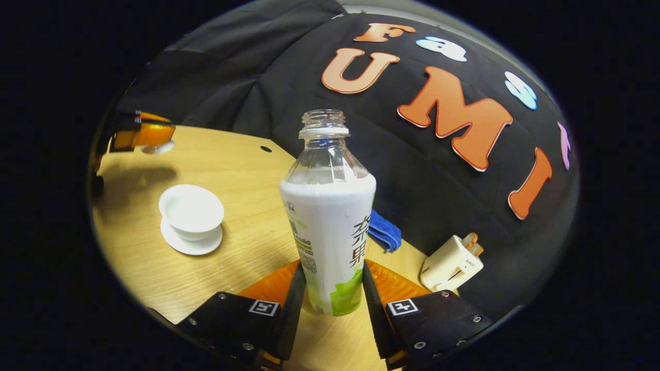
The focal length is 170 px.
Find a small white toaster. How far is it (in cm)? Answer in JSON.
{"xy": [452, 263], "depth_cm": 29.2}
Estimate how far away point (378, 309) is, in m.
0.066
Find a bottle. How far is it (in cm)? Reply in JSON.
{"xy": [330, 216], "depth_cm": 8.1}
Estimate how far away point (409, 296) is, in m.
0.072
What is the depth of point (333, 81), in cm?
53.9
